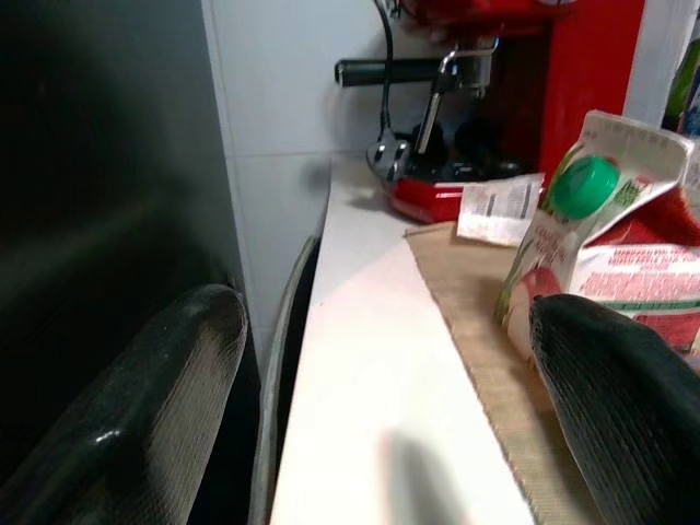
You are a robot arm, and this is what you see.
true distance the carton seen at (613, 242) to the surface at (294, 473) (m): 0.153
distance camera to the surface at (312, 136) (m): 0.602
